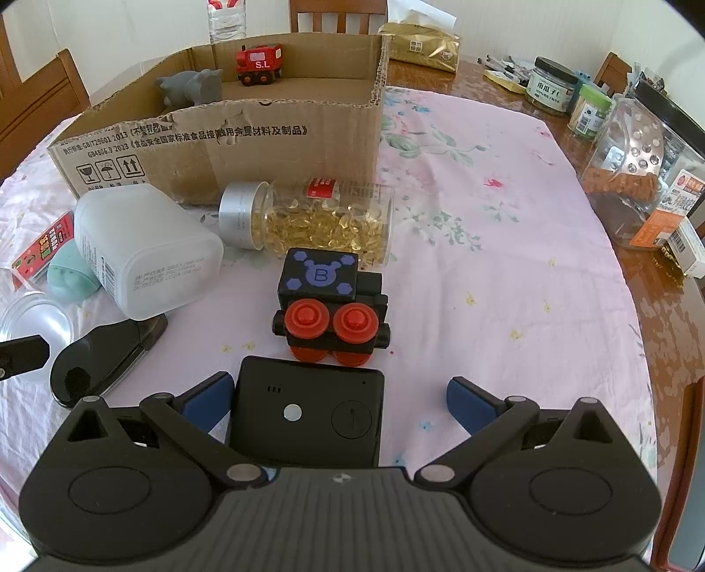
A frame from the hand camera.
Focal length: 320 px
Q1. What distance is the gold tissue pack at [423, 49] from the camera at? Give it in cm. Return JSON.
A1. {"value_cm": 37.5}

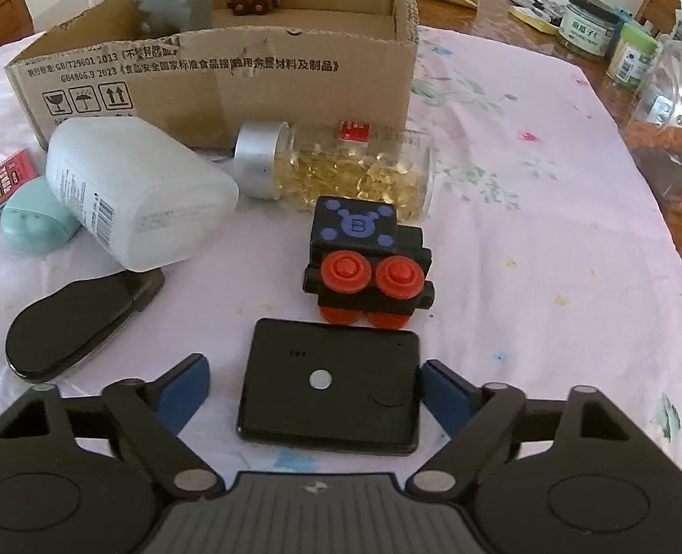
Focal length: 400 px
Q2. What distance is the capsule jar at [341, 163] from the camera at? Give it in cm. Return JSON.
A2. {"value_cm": 17.5}

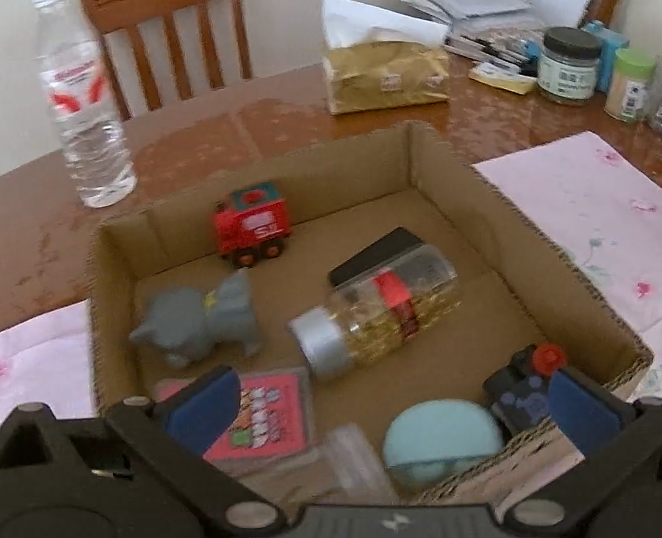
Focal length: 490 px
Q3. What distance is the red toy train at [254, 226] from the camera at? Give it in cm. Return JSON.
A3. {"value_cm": 32.1}

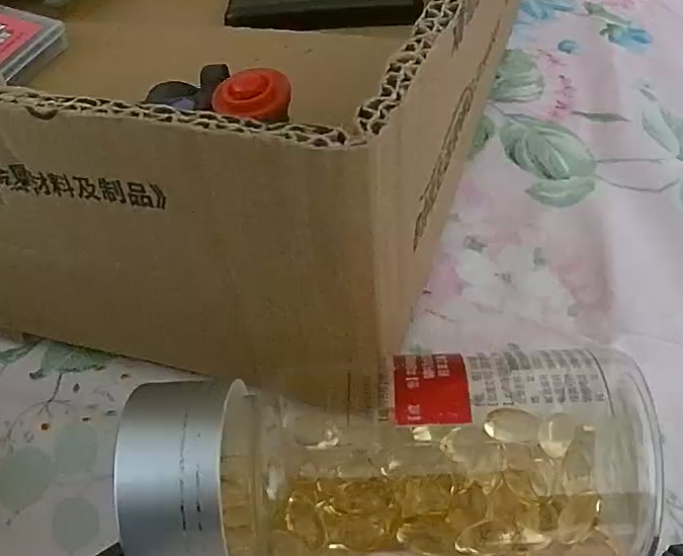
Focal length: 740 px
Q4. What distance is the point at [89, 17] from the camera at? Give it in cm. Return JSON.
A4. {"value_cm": 27.5}

